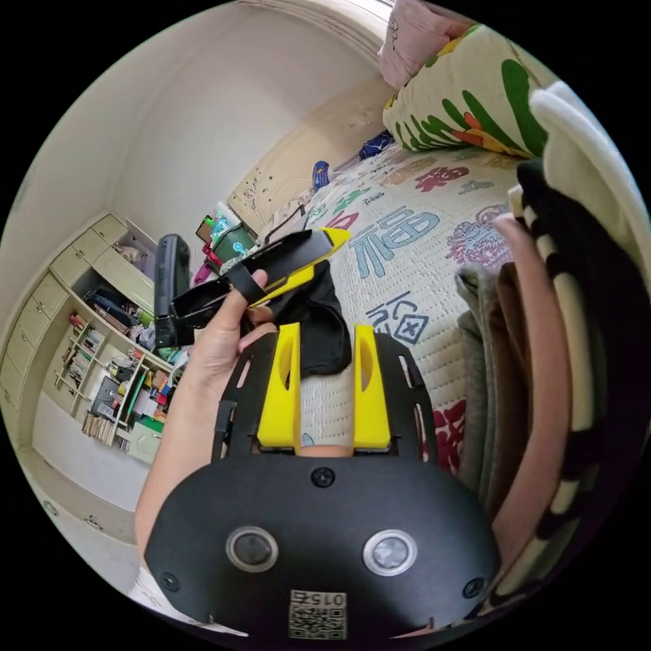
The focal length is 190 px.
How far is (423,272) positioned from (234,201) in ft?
9.355

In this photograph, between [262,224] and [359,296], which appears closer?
[359,296]

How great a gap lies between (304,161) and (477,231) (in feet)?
7.731

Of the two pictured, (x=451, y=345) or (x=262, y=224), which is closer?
(x=451, y=345)

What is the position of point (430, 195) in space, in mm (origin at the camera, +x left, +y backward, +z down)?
(-236, -332, -314)

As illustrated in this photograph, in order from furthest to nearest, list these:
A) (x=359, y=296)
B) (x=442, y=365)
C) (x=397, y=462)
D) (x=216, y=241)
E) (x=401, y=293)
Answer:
(x=216, y=241) > (x=359, y=296) > (x=401, y=293) > (x=442, y=365) > (x=397, y=462)

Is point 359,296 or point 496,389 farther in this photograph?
point 359,296

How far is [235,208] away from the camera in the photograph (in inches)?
84.04

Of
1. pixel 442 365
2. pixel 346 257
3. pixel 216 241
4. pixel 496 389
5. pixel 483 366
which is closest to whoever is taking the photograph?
pixel 496 389

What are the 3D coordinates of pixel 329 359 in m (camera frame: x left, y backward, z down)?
(-0.004, -0.271, 0.034)

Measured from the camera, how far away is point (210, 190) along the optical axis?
1.913 meters

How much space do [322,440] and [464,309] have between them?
8.67 inches

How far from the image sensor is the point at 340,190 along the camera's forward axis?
977 millimetres

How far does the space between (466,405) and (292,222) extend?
1.743m

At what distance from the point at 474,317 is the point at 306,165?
2480 millimetres

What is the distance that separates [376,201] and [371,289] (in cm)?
41.5

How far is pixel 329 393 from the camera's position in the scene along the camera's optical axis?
0.244m

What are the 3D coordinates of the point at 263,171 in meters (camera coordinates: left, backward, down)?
(0.762, -1.759, -1.965)

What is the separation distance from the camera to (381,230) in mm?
378

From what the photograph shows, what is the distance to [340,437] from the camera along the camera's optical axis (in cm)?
20.1

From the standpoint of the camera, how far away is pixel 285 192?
1.929m

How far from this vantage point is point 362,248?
0.386 metres

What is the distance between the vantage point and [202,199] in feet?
6.544
